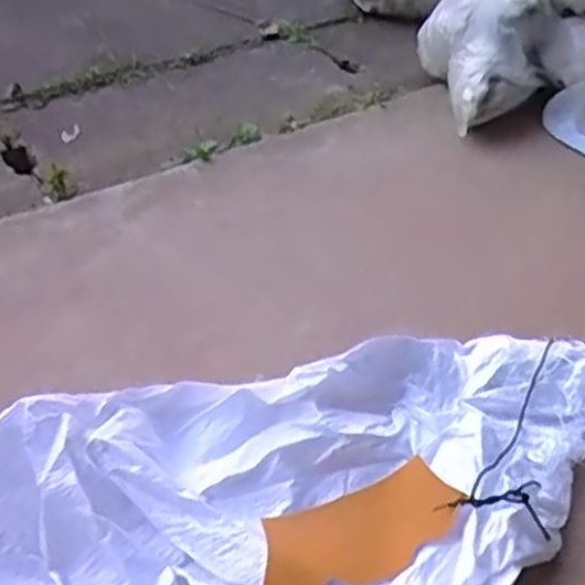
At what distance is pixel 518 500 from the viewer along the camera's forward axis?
32.55 inches

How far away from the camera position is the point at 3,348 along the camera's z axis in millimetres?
1108

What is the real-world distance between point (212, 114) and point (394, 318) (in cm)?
62.9

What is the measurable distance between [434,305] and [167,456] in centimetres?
49.0

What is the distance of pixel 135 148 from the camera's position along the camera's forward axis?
4.955ft

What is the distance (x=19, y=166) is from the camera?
62.73 inches

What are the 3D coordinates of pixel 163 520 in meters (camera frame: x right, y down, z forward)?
(-0.141, 0.251, 0.867)

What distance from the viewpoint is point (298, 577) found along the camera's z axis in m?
0.832

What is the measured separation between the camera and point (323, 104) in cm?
172.0

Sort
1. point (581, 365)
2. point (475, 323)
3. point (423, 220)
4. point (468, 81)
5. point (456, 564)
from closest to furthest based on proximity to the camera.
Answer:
point (456, 564) < point (581, 365) < point (475, 323) < point (423, 220) < point (468, 81)

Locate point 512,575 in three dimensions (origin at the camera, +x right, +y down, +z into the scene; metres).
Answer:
(0.223, 0.287, 0.787)

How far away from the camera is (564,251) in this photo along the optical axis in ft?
4.391

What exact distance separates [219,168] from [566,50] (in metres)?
0.781

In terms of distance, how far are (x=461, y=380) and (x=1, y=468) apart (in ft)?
1.924

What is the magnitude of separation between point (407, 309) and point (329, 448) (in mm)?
366

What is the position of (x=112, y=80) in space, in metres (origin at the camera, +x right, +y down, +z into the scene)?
(-0.421, -0.496, 1.849)

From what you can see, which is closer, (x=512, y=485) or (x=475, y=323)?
(x=512, y=485)

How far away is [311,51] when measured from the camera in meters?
1.995

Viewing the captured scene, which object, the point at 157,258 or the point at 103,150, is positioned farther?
the point at 103,150

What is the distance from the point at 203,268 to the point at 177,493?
443 mm

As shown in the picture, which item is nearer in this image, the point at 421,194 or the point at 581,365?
the point at 581,365

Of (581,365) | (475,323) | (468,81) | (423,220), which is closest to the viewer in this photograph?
(581,365)

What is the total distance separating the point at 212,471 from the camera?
3.071ft
